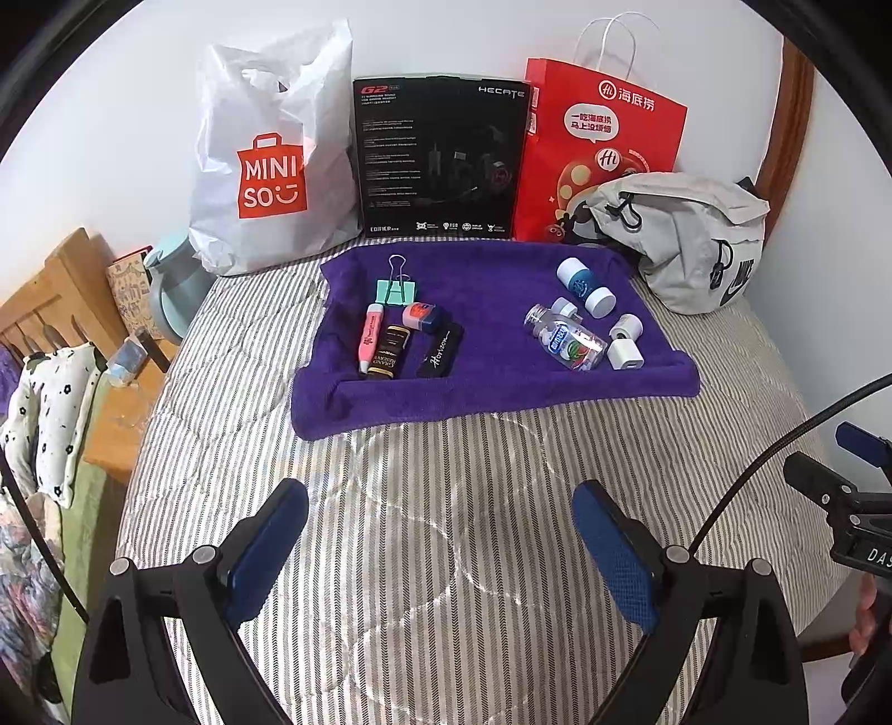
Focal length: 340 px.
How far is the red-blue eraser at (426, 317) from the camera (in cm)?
33.1
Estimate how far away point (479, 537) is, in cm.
22.6
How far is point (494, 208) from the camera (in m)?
0.421
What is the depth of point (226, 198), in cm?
31.0
